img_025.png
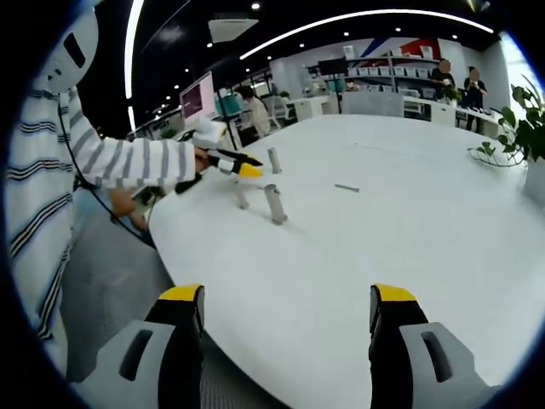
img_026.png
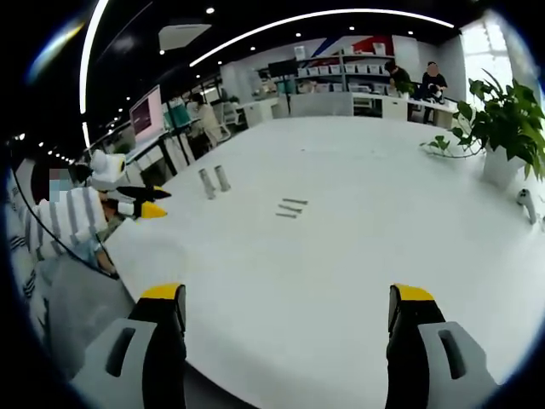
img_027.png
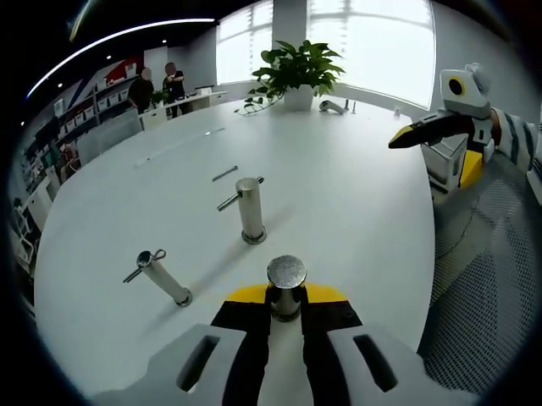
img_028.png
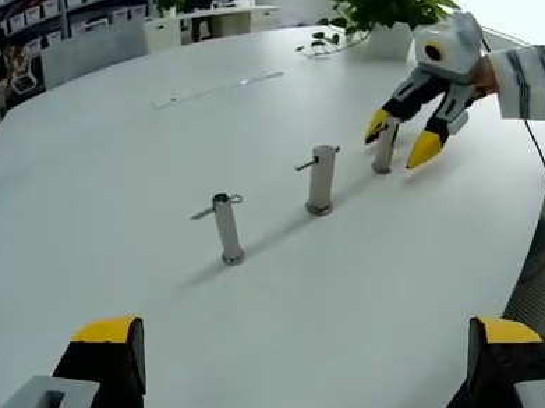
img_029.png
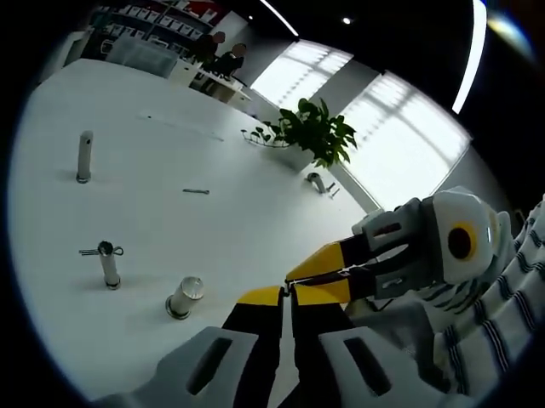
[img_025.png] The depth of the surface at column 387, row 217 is 0.24m.
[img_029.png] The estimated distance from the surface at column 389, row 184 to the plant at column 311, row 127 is 1.82m.
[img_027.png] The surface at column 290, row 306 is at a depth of 0.10m.
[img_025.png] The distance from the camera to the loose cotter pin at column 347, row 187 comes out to 0.33m.
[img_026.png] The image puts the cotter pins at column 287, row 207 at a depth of 0.34m.
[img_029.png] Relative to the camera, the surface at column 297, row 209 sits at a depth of 0.53m.
